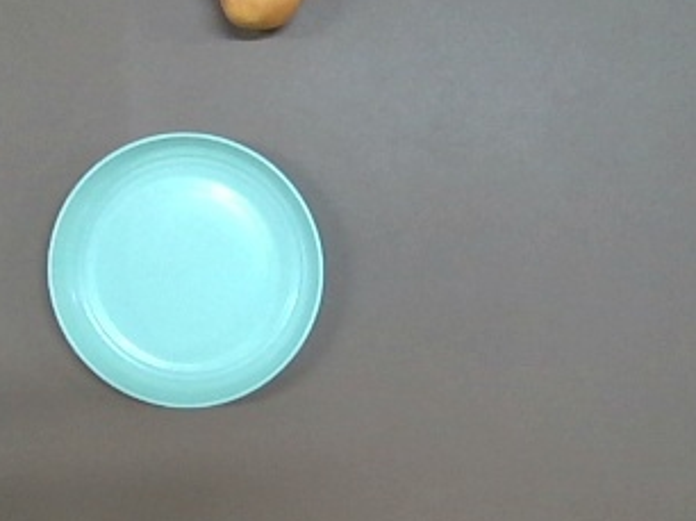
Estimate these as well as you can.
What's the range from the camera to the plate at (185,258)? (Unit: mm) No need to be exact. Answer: 643 mm
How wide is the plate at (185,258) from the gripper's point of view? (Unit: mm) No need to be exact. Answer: 196 mm
